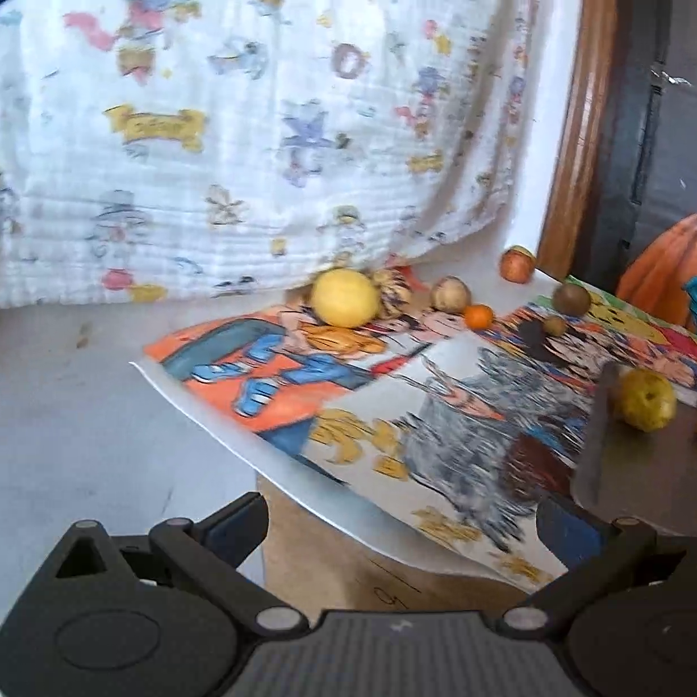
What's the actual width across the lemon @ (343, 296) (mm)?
64
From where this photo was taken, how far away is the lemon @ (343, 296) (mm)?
366
